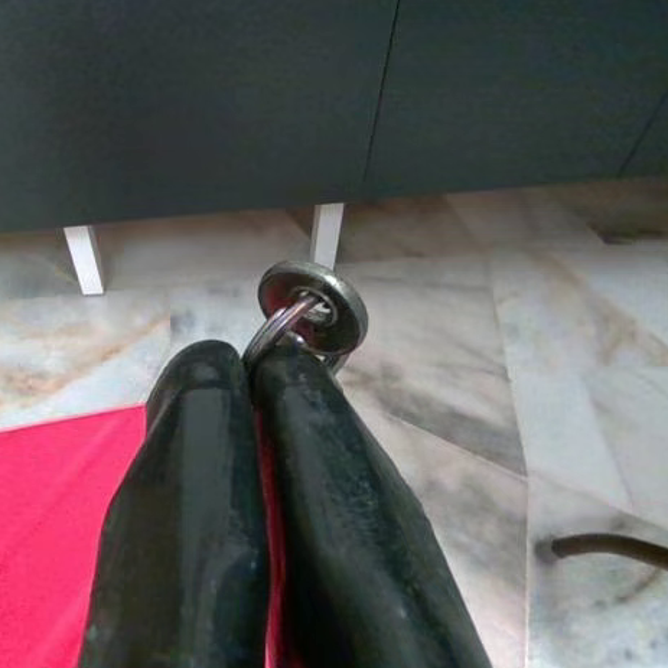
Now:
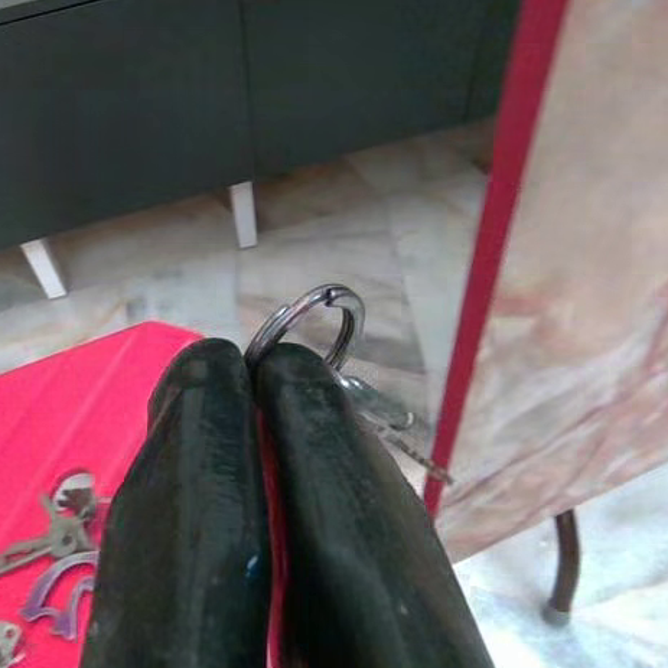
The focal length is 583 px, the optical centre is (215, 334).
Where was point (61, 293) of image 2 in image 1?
[98, 291]
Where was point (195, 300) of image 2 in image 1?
[252, 329]
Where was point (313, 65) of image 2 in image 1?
[465, 76]
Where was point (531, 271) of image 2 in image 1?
out of view
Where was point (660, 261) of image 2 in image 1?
out of view
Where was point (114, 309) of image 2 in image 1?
[156, 320]
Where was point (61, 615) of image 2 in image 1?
out of view
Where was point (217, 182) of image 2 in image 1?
[310, 196]
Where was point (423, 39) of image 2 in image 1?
[606, 67]
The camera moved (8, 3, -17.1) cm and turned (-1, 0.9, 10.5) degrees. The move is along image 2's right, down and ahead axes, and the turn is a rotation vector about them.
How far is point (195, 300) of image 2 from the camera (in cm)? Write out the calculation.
Match in image 1: (252, 329)
Lens distortion: small
Without the rotation = (252, 329) rotated by (1, -0.9, -10.5) degrees = (240, 313)
Parallax in x = 240 - 195 = 45 px
Pixels from centre = 240 - 215 = 25 px
Depth = (focal length × move right - pixels from centre × move ahead) / parallax = (583 × 8 - 25 × (-17.1)) / 45 = (4664 - (-427.5)) / 45 = 5091.5 / 45 = 113.1 cm
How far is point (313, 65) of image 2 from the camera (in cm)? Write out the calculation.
Match in image 1: (465, 76)
Lens distortion: small
Without the rotation = (465, 76) rotated by (1, -0.9, -10.5) degrees = (404, 25)
Parallax in x = 404 - 313 = 91 px
Pixels from centre = 404 - 215 = 189 px
Depth = (focal length × move right - pixels from centre × move ahead) / parallax = (583 × 8 - 189 × (-17.1)) / 91 = (4664 - (-3231.9)) / 91 = 7895.9 / 91 = 86.8 cm
